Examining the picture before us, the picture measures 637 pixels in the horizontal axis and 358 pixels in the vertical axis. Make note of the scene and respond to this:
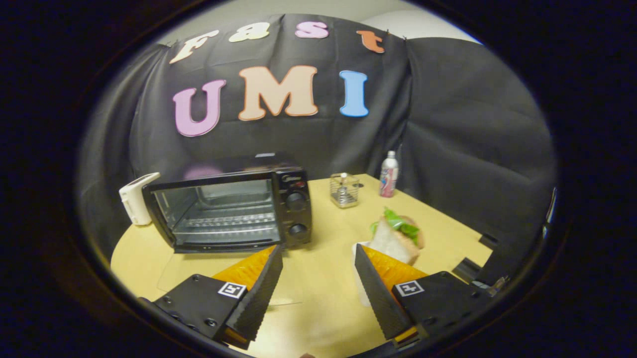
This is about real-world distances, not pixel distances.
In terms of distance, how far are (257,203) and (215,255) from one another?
0.220 metres

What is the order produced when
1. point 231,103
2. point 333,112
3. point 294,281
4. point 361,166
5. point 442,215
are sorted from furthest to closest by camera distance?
point 361,166, point 333,112, point 231,103, point 442,215, point 294,281

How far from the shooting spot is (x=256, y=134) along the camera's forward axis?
0.668 m

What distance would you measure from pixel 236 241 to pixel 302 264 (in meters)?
0.154

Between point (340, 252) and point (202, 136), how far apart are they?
777 millimetres

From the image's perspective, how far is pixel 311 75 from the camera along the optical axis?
61.0cm

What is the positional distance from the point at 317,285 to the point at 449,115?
1.022m

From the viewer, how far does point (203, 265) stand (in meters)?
0.247

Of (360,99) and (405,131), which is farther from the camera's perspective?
(405,131)

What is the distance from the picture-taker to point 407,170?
38.94 inches

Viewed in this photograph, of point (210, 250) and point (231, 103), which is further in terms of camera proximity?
point (231, 103)

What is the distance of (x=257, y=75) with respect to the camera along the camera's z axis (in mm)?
536

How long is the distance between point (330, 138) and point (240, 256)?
0.705 m

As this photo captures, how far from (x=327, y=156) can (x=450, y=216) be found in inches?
32.65

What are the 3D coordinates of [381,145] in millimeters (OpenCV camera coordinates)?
(351, -273, 891)

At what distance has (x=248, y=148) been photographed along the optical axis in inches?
26.83

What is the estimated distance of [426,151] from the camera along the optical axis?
2.691ft

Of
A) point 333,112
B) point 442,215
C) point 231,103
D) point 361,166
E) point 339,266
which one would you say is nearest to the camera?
point 339,266

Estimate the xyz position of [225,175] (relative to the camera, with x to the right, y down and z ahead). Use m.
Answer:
(-0.161, -0.019, 0.237)

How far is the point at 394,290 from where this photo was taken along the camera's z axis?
0.065 metres

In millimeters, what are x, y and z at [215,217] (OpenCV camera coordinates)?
(-291, 99, 372)

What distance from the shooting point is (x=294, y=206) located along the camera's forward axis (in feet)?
0.946

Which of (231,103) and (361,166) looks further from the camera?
(361,166)
